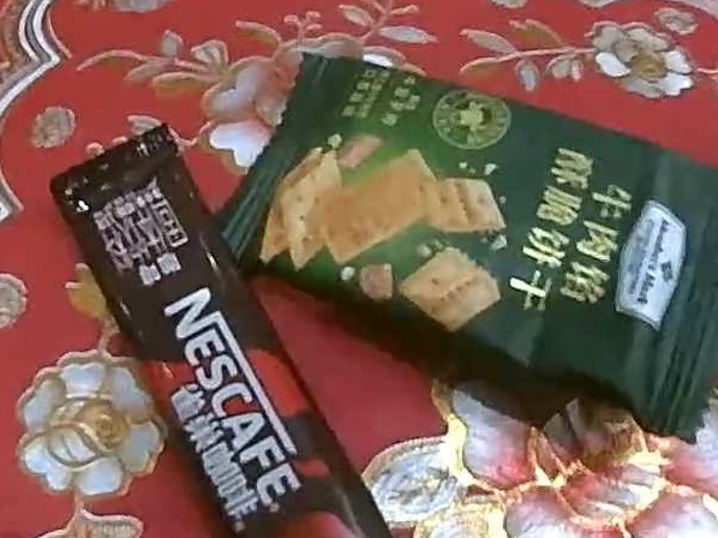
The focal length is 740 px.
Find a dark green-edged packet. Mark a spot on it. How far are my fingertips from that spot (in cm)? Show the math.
Where the fingertips would meet: pixel (302, 532), depth ≈ 13.1 cm
Dark green-edged packet: pixel (544, 253), depth ≈ 12.0 cm
Ahead = object depth - fingertip depth = 12.0 - 13.1 = -1.1 cm
Right of the fingertips ≈ 4.1 cm
Down from the fingertips ≈ -4.9 cm
Total distance = √(ahead² + right² + down²) = √((-1.1)² + 4.1² + (-4.9)²) = 6.5 cm
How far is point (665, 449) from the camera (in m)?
0.124
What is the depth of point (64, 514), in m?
0.120
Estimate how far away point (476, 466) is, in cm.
12.3
